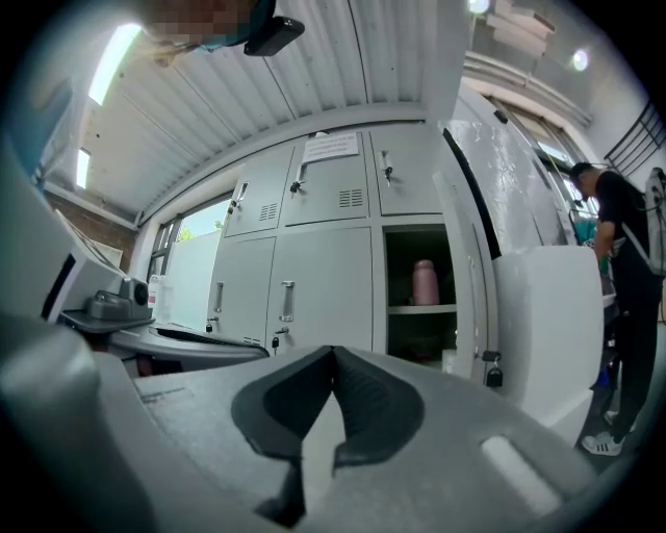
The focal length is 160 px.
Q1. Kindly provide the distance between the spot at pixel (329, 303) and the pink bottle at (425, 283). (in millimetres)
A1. Measured point to point, the spot at pixel (329, 303) and the pink bottle at (425, 283) are 279 millimetres apart.

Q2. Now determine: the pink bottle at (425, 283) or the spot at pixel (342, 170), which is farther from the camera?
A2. For the pink bottle at (425, 283) versus the spot at pixel (342, 170), the deeper object is the spot at pixel (342, 170).

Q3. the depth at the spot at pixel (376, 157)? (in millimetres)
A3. The spot at pixel (376, 157) appears at a camera distance of 472 millimetres.

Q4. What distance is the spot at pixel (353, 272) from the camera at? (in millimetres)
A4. Relative to the camera, the spot at pixel (353, 272) sits at a depth of 396 millimetres.

